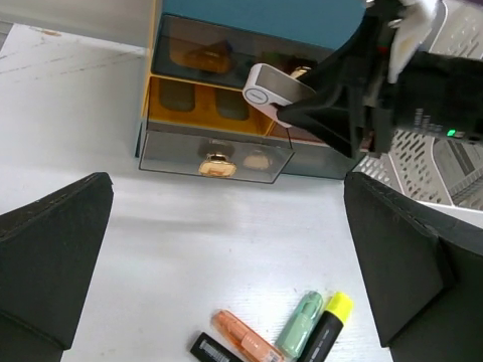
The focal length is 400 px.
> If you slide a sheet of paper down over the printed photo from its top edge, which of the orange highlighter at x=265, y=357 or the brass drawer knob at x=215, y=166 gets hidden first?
the brass drawer knob
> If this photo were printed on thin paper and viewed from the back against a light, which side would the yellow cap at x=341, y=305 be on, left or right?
left
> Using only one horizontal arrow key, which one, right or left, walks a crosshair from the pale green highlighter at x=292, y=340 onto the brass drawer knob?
left
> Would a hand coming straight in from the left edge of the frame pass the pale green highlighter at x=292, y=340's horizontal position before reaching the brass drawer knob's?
no
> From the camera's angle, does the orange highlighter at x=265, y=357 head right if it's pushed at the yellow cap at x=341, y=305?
yes
